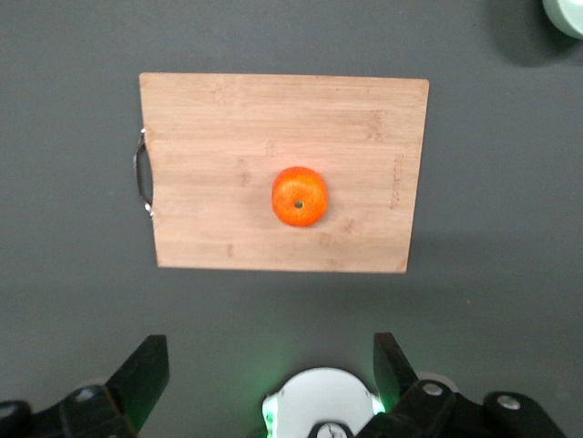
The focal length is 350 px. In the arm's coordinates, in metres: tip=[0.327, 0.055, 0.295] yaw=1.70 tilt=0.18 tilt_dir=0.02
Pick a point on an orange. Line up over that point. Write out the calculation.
Orange: pixel (298, 191)
Going straight down, the gripper lands at: (288, 222)
Gap right in the picture ≈ 0.011 m
Gap up in the picture ≈ 0.035 m
Picture right, in the arm's axes = (cos(yaw), sin(yaw)) = (cos(1.70), sin(1.70)) = (-0.129, 0.992)
Picture up, in the arm's axes = (-sin(yaw), cos(yaw)) = (-0.992, -0.129)
Move = gap right * picture right + gap up * picture up = 0.011 * (-0.129, 0.992) + 0.035 * (-0.992, -0.129) = (-0.036, 0.006) m
Target = tip + move = (0.327, 0.055) + (-0.036, 0.006) = (0.291, 0.061) m
Length of the move = sqrt((-0.036)^2 + 0.006^2) = 0.036 m
Lined up to begin with (within 0.02 m)? 0.036 >= 0.02, so no
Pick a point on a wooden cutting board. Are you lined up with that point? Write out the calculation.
Wooden cutting board: pixel (223, 132)
Going straight down, the gripper lands at: (288, 222)
Gap right in the picture ≈ -0.077 m
Gap up in the picture ≈ 0.098 m
Picture right, in the arm's axes = (cos(yaw), sin(yaw)) = (cos(1.70), sin(1.70)) = (-0.129, 0.992)
Picture up, in the arm's axes = (-sin(yaw), cos(yaw)) = (-0.992, -0.129)
Move = gap right * picture right + gap up * picture up = -0.077 * (-0.129, 0.992) + 0.098 * (-0.992, -0.129) = (-0.087, -0.089) m
Target = tip + move = (0.327, 0.055) + (-0.087, -0.089) = (0.240, -0.034) m
Length of the move = sqrt((-0.087)^2 + (-0.089)^2) = 0.124 m
Lined up (within 0.02 m)? 0.124 >= 0.02, so no
